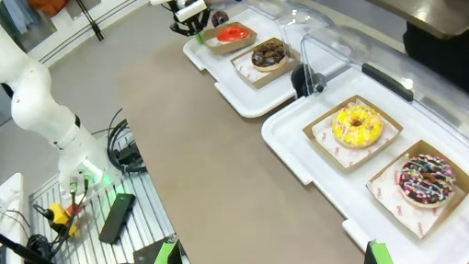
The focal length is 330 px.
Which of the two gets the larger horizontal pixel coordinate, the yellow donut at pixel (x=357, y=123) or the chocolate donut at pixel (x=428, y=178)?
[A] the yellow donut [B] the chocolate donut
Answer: B
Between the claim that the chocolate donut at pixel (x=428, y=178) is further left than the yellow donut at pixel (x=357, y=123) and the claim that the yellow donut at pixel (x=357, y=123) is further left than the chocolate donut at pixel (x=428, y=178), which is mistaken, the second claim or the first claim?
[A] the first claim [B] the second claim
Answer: A
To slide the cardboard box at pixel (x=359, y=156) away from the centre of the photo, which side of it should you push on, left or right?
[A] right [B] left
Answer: B
